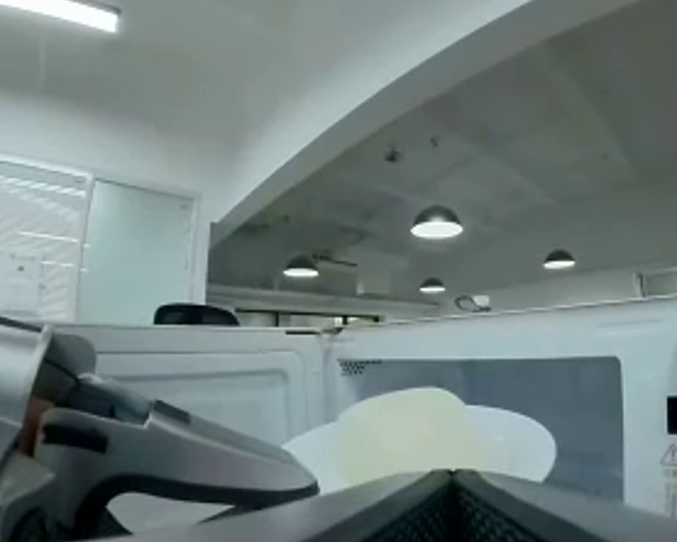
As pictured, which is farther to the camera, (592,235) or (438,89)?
(592,235)

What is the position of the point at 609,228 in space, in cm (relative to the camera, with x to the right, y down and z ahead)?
(349.5, -64.4, 394.2)

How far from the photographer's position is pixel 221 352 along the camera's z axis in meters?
0.335

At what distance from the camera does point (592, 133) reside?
274.4cm

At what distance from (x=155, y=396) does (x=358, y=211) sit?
4662 mm

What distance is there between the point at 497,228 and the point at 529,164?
1623 mm

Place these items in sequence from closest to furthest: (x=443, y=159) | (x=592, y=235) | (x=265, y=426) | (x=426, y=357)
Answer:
(x=426, y=357) → (x=265, y=426) → (x=443, y=159) → (x=592, y=235)

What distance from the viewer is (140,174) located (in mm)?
3188

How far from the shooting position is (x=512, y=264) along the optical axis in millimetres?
5109

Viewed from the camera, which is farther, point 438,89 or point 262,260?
point 262,260

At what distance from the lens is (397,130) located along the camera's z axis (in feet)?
10.931

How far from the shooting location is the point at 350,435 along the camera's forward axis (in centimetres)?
18.5

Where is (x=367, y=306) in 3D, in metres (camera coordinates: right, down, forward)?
(0.494, 0.614, 6.429)

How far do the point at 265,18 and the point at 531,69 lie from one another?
2.119 m

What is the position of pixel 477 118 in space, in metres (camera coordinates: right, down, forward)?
(1.155, -1.380, 2.975)

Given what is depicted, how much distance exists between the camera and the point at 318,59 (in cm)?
234.5

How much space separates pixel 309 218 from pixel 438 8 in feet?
12.693

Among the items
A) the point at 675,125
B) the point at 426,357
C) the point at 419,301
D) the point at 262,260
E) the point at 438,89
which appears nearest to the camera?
the point at 426,357

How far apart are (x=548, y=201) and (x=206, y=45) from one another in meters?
4.065

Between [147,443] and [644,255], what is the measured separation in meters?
5.210

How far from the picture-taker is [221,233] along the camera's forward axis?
3809 mm

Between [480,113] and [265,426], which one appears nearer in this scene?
[265,426]

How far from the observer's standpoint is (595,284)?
434.0cm
